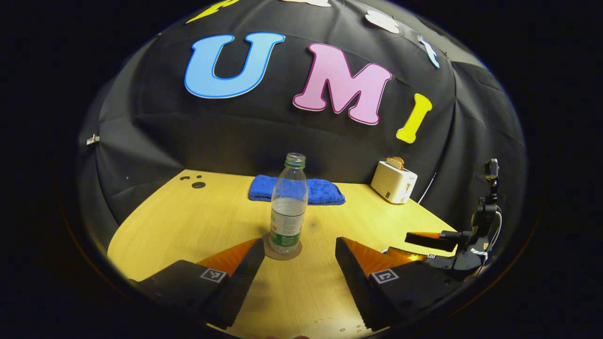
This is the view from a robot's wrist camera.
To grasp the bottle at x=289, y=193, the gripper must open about 5.6 cm.
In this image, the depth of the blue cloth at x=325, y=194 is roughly 49.5 cm.
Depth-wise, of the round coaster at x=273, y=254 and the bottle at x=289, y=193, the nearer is the bottle.
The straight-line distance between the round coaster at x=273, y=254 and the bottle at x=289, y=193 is 15.6 cm.
